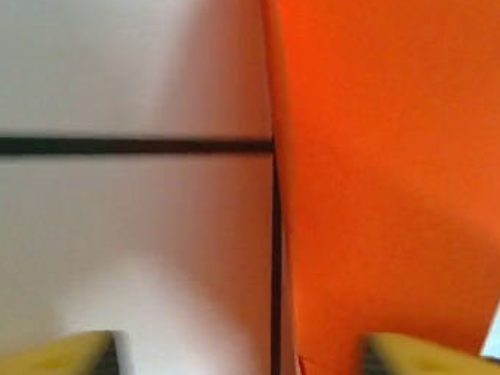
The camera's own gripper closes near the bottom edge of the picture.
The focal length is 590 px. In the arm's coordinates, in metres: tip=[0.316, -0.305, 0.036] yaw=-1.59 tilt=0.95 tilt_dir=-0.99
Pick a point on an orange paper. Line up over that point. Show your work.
Orange paper: pixel (423, 80)
Going straight down, the gripper lands at: (133, 327)
Offset right in the image: about 0.045 m
Offset up in the image: about 0.049 m
Image right, in the arm's axes = (cos(yaw), sin(yaw)) = (cos(-1.59), sin(-1.59)) = (-0.019, -1.000)
Image up, in the arm's axes = (-sin(yaw), cos(yaw)) = (1.000, -0.019)
Move = offset right * image right + offset up * image up = 0.045 * (-0.019, -1.000) + 0.049 * (1.000, -0.019) = (0.048, -0.046) m
New position = tip + move = (0.316, -0.305) + (0.048, -0.046) = (0.364, -0.351) m
Length of the move = sqrt(0.048^2 + (-0.046)^2) = 0.066 m
Already lined up (within 0.02 m)? 0.066 >= 0.02, so no
